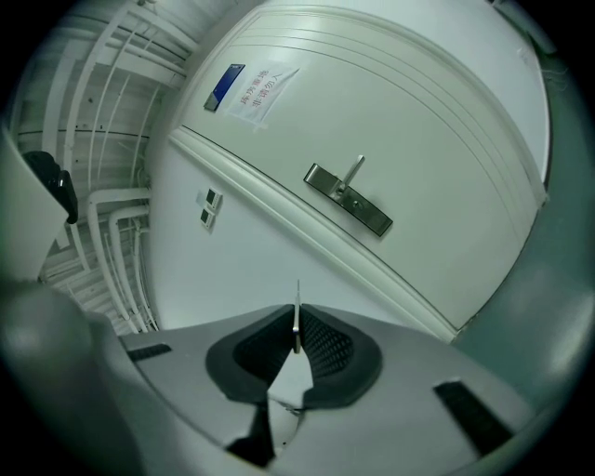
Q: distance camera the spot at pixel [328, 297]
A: 21.8 inches
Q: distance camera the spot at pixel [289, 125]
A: 17.0 inches
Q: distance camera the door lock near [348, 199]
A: 17.3 inches
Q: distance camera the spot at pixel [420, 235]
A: 15.9 inches
